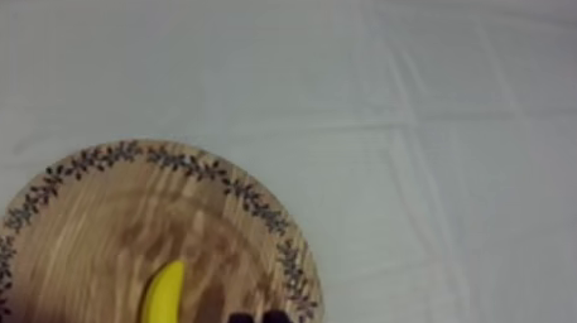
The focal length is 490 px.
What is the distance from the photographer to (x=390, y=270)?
539mm

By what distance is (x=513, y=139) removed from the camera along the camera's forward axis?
70.1 centimetres

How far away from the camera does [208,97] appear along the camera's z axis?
0.568 meters

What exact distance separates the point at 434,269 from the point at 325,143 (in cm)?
20.2

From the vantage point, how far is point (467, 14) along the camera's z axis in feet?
2.602

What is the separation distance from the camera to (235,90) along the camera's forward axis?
587 mm

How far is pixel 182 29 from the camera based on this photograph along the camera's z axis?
1.944 ft

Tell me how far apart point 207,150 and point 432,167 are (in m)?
0.291

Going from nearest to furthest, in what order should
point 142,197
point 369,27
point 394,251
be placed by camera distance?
point 142,197, point 394,251, point 369,27

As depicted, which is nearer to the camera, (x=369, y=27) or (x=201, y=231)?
(x=201, y=231)

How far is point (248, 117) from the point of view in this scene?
57.7 centimetres

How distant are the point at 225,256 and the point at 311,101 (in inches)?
9.12

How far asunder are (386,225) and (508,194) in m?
0.221

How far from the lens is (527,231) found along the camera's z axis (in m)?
0.637

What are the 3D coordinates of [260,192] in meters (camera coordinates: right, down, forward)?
(-0.030, 0.033, 0.523)

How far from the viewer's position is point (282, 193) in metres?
0.540

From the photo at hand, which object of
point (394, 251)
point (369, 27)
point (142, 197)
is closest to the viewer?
point (142, 197)

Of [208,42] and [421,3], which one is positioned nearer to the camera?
[208,42]

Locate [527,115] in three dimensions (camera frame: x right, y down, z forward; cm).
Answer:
(39.7, -7.7, 73.9)

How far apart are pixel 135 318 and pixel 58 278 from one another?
0.085m

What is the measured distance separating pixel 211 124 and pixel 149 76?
0.305ft

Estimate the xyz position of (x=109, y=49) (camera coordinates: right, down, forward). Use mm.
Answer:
(-210, -134, 540)

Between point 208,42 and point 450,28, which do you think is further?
point 450,28
